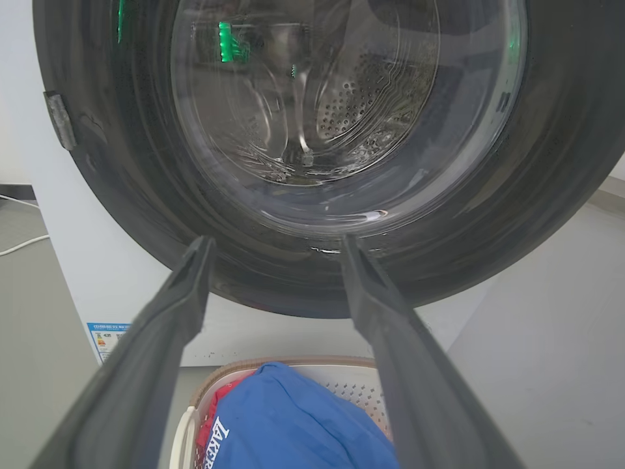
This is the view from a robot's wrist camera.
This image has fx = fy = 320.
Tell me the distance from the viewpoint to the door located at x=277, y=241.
approx. 37.7 cm
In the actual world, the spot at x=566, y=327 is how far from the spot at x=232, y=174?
approx. 87.4 cm
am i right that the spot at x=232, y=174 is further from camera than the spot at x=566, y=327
no
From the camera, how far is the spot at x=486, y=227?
approx. 37.6 cm
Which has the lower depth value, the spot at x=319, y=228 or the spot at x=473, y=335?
the spot at x=319, y=228
